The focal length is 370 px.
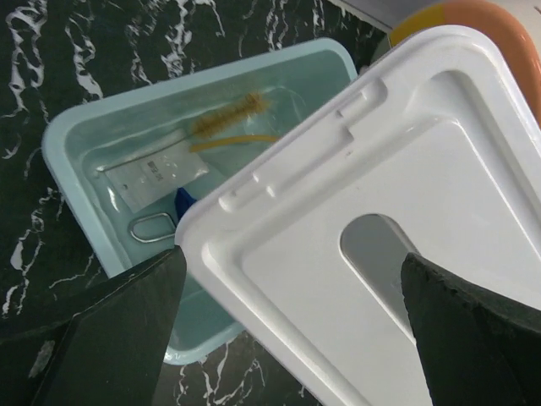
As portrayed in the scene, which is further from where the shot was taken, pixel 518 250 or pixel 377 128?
pixel 518 250

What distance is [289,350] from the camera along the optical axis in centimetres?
22.4

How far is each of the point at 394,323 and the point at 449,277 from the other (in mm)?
136

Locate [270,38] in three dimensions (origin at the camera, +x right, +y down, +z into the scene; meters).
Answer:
(0.001, -0.223, 0.497)

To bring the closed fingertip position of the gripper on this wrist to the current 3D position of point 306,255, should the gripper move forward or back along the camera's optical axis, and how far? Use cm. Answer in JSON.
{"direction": "forward", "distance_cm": 6.0}

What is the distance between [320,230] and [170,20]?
1.181ft

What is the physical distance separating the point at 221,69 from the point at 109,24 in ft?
0.607

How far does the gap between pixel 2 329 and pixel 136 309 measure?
3.3 cm

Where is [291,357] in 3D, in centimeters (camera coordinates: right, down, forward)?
(1.3, 9.6, 22.5)

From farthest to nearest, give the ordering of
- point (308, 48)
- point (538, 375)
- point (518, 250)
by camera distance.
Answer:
point (308, 48)
point (518, 250)
point (538, 375)

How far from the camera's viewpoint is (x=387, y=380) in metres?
0.236

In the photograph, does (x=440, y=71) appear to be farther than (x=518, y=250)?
No

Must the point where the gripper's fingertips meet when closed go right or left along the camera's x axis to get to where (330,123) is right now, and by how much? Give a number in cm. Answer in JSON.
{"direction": "right", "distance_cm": 2.2}

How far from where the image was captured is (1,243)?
1.199ft

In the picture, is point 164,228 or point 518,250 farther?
point 164,228

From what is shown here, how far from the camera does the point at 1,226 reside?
1.200 ft

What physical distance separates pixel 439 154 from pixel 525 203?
6.0cm

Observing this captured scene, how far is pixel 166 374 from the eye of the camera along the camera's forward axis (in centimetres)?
42.9

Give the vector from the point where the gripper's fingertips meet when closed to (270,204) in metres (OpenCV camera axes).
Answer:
(-0.008, -0.018, 0.049)

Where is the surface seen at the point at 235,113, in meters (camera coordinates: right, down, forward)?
(-0.038, -0.099, 0.409)

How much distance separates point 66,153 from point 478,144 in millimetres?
263

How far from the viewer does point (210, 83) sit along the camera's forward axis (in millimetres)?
311

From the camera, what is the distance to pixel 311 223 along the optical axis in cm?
20.2

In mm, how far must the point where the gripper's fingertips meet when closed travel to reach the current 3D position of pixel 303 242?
58

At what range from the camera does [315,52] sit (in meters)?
0.356

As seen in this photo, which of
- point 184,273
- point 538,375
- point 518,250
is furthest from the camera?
point 518,250

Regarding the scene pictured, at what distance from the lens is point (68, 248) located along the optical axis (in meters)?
0.390
